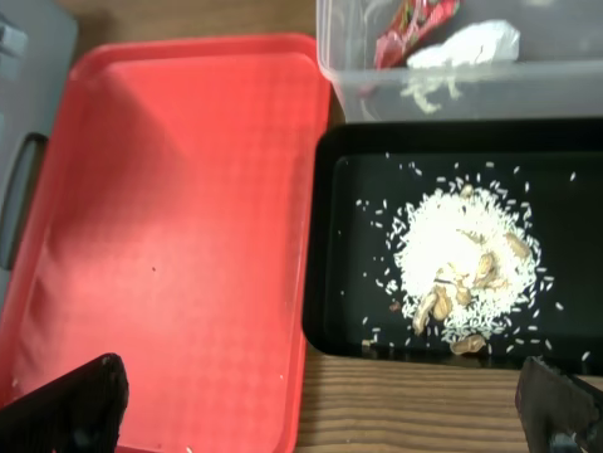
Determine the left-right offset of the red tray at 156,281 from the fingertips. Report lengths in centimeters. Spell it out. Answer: left fifteen centimetres
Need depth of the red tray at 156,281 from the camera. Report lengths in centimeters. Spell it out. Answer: thirty-eight centimetres
